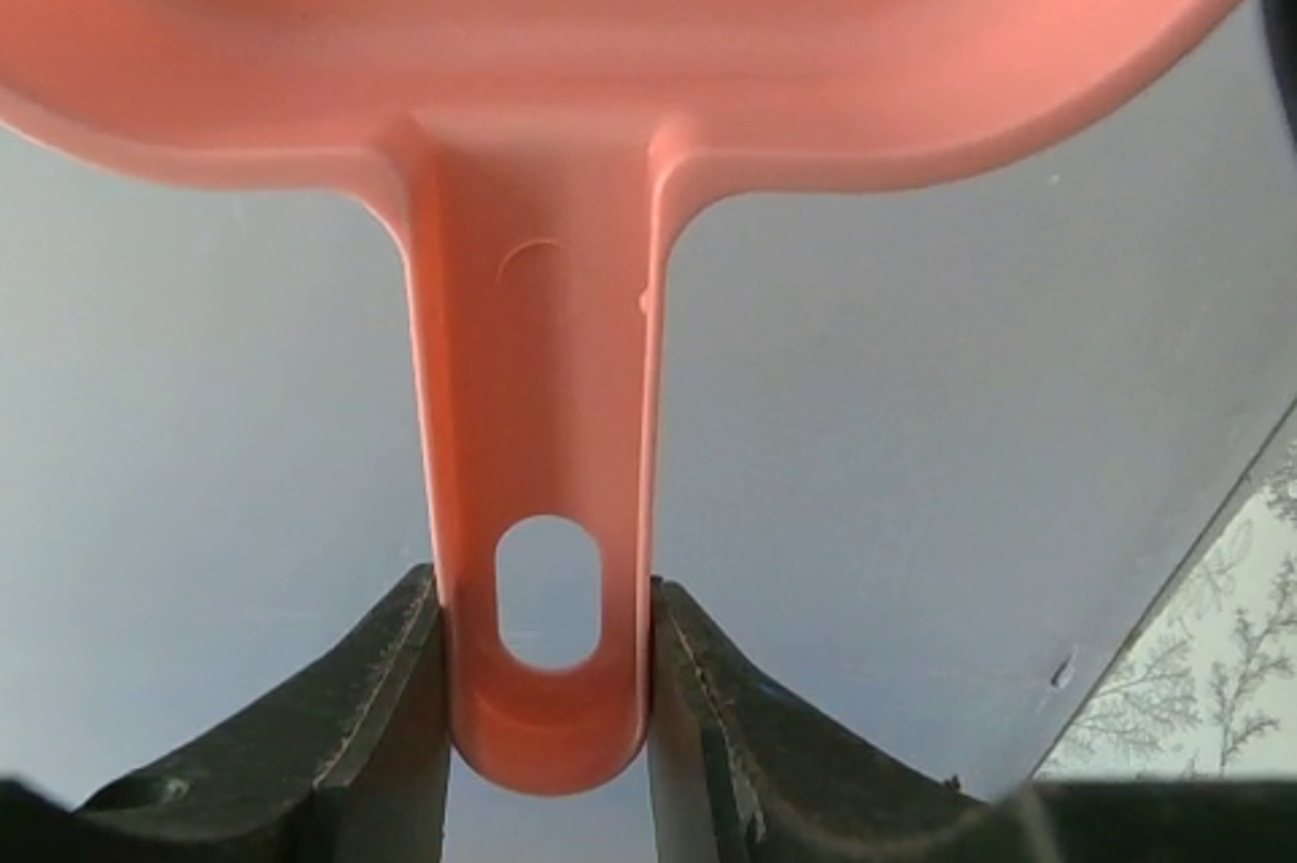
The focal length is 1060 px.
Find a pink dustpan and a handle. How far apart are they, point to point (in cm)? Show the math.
Pink dustpan: at (537, 31), depth ~ 12.1 cm
Handle: at (537, 254), depth ~ 11.2 cm
Gap in the image plane ~ 2.8 cm
Depth gap = 12.1 - 11.2 = 0.9 cm
Distance = sqrt(gap in the image plane**2 + depth gap**2) = sqrt(2.8**2 + 0.9**2) = 2.9 cm
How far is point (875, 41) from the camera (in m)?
0.116
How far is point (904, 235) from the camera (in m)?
0.369
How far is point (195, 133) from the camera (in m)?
0.104
